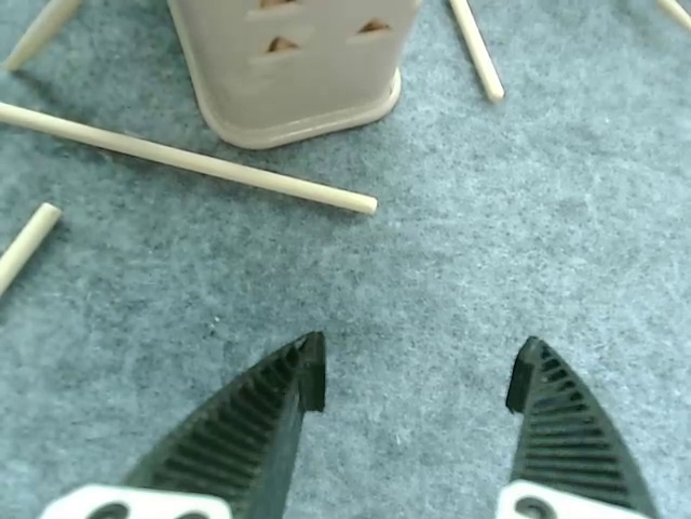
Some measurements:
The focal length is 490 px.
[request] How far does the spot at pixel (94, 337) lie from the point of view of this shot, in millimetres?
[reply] Depth: 146 millimetres.
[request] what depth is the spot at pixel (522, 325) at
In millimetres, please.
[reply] 167 millimetres from the camera.
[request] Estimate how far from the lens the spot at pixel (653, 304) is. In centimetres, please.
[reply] Somewhere near 17.6 centimetres.
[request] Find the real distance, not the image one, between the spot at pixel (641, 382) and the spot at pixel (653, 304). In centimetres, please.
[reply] The distance is about 2.9 centimetres.
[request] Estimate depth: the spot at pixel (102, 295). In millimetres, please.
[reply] It's 150 millimetres away.
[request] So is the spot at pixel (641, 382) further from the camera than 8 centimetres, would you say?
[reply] yes
